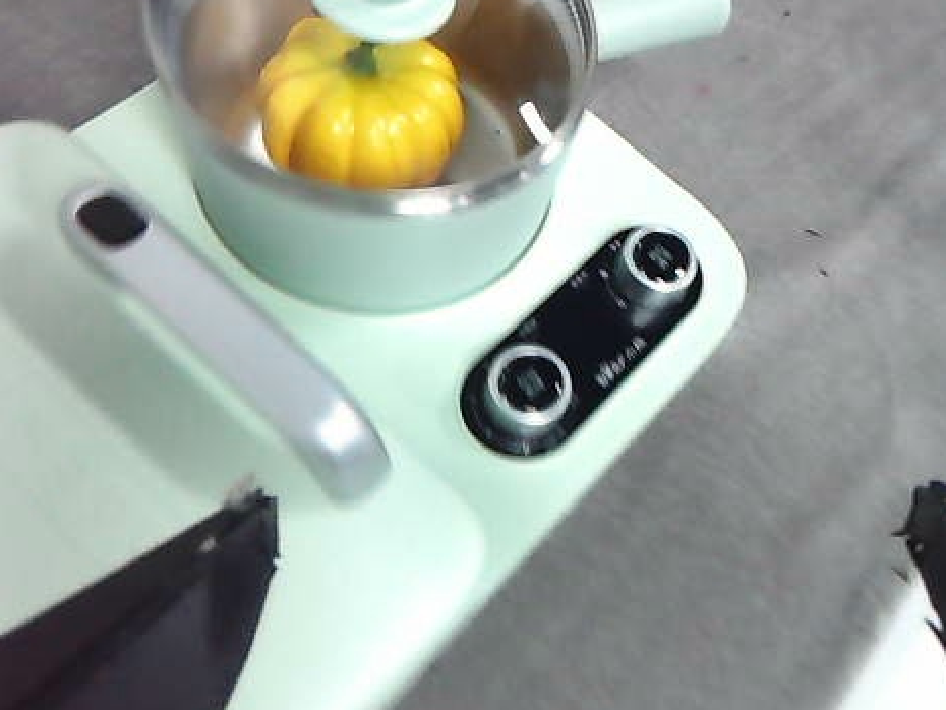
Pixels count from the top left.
To set a cup at the far left of the pair in the image, next to which object should it go, the pumpkin near <359, 114> or the knob near <529, 385>?
A) the pumpkin
B) the knob
A
From the camera's view, which side of the pumpkin near <359, 114> should you push, left or right, to slide it away from the knob near <529, 385>?
A) left
B) right
B
Viewed upside down, would the knob near <529, 385> look higher in the photo than the pumpkin near <359, 114>?
A) no
B) yes
B
